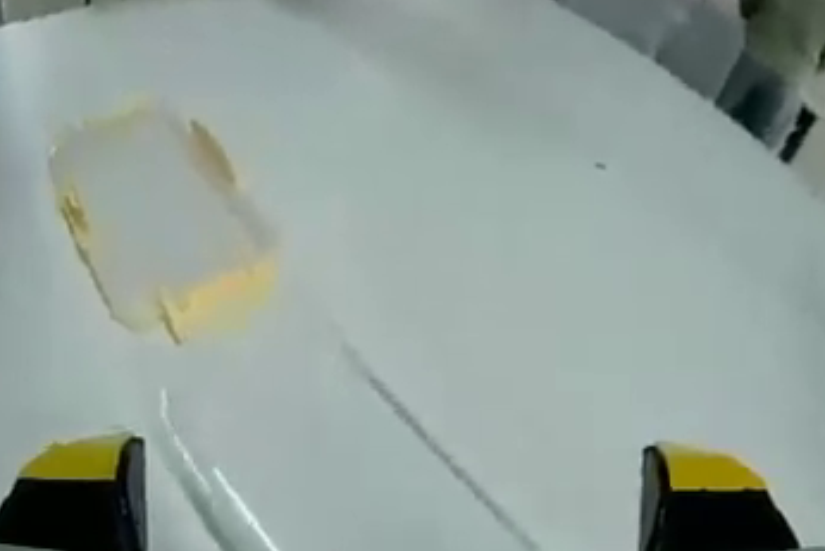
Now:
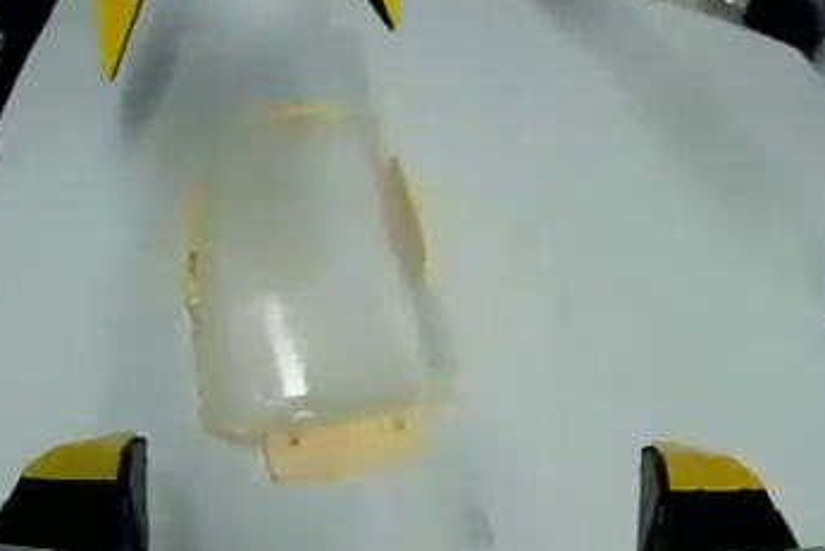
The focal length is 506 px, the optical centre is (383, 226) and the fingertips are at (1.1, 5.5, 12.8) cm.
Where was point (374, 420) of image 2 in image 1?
[232, 274]
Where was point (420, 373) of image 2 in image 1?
[255, 243]
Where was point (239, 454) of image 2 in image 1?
[148, 336]
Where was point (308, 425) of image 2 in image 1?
[190, 291]
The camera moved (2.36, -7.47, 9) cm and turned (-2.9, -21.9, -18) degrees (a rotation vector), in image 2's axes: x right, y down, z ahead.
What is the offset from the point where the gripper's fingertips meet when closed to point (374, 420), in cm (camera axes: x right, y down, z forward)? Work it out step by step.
Same point in image 1: (232, 274)
Lens distortion: small
Corrected for the turn = (232, 274) rotated by (2.9, 21.9, 18) degrees = (424, 230)
Shift in y = 230 − 420 = -190 px
Pixels from centre = 230 − 226 = 4 px
Depth = (focal length × move down − pixels from centre × move ahead) ÷ shift = (506 × (-7.47) − 4 × 9) ÷ (-190) = (-3779.82 − 36) ÷ (-190) = -3815.82 ÷ (-190) = 20.1 cm
Right of the camera ≈ -0.4 cm
Down from the camera ≈ 8.1 cm
From the fingertips = (right, down, depth) − fingertips = (-0.4, 8.1, 20.1) − (1.1, 5.5, 12.8) = (-1.5, 2.6, 7.3) cm
Is that point where the fingertips would close? no
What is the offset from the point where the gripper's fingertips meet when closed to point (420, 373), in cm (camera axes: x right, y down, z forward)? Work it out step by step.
Same point in image 1: (255, 243)
Lens distortion: small
Corrected for the turn = (255, 243) rotated by (2.9, 21.9, 18) degrees = (453, 208)
Shift in y = 208 − 373 = -165 px
Pixels from centre = 208 − 226 = -18 px
Depth = (focal length × move down − pixels from centre × move ahead) ÷ shift = (506 × (-7.47) − (-18) × 9) ÷ (-165) = (-3779.82 − (-162)) ÷ (-165) = -3617.82 ÷ (-165) = 21.9 cm
Right of the camera = (x − centre x) × depth ÷ focal length = (420 − 383) × 21.9 ÷ 506 = 1.6 cm
Down from the camera = (y − centre y) × depth ÷ focal length = (373 − 226) × 21.9 ÷ 506 = 6.4 cm
From the fingertips = (right, down, depth) − fingertips = (1.6, 6.4, 21.9) − (1.1, 5.5, 12.8) = (0.5, 0.9, 9.1) cm
Is that point where the fingertips would close? no
